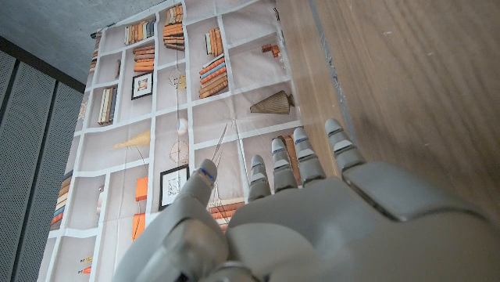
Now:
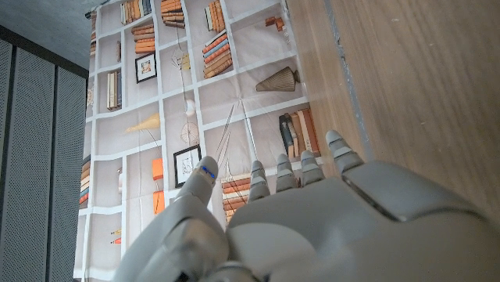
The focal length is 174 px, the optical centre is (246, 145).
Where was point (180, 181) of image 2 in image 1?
[164, 203]
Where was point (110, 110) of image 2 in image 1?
[101, 124]
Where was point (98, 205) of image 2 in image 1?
[71, 227]
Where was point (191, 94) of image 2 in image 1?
[185, 113]
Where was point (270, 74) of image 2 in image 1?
[265, 96]
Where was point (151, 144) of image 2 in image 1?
[138, 162]
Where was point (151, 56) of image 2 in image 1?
[149, 75]
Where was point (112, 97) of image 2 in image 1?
[104, 112]
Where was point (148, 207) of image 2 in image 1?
[126, 232]
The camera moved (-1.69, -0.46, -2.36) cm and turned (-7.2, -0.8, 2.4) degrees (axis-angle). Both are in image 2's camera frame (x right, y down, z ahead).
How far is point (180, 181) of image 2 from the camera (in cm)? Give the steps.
Match in image 1: (164, 203)
Lens distortion: small
With the camera's turn undone = (164, 203) rotated by (7.2, 0.8, -2.4) degrees = (172, 182)
Parallax in x = 172 - 180 = -8 px, too small to triangulate
Depth ≈ 54.9 cm
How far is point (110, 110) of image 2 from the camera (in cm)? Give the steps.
Match in image 1: (101, 124)
Lens distortion: small
With the camera's turn undone = (101, 124) rotated by (7.2, 0.8, -2.4) degrees = (101, 108)
Parallax in x = 101 - 110 = -9 px, too small to triangulate
Depth ≈ 68.4 cm
